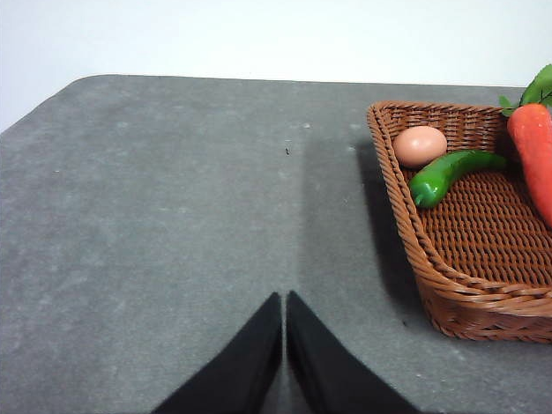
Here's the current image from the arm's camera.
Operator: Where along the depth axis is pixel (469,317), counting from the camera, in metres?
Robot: 0.227 metres
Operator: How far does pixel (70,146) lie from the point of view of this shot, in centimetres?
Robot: 47.4 centimetres
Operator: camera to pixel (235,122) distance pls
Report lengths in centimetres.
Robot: 54.7 centimetres
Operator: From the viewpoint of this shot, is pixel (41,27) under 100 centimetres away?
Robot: Yes
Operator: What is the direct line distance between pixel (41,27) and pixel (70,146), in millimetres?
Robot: 318 millimetres
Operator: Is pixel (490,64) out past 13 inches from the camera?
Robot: Yes
